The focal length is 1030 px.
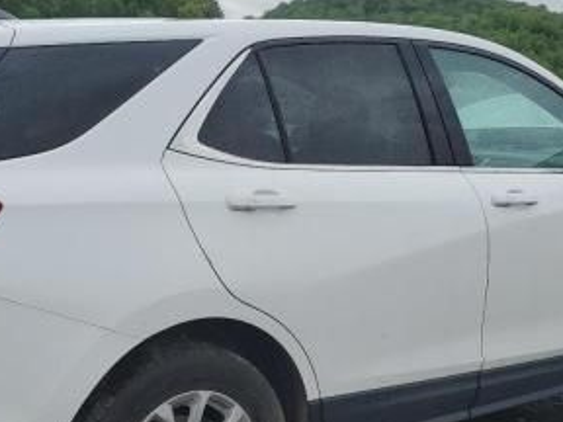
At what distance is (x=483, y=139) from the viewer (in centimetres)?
404

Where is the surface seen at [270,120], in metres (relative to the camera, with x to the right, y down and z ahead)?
(-0.04, -0.29, 3.37)

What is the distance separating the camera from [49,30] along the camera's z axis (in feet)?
10.3

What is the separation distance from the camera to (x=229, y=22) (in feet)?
11.4

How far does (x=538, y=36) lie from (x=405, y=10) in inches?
404

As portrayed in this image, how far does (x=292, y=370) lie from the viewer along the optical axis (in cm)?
330

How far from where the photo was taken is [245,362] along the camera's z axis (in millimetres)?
3141

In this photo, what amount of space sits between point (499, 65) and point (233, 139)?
58.9 inches

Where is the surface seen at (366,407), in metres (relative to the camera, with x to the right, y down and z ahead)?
(0.29, 0.67, 3.50)

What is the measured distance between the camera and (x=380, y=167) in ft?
11.8

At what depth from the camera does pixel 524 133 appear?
169 inches

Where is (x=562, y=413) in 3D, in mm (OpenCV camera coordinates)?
(1379, 999, 5122)

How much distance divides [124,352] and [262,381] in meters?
0.52

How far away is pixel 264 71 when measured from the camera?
343 centimetres

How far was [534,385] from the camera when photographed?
13.5 ft

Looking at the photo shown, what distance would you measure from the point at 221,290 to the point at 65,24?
96cm

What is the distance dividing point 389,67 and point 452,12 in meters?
44.3

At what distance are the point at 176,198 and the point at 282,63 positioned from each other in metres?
0.74
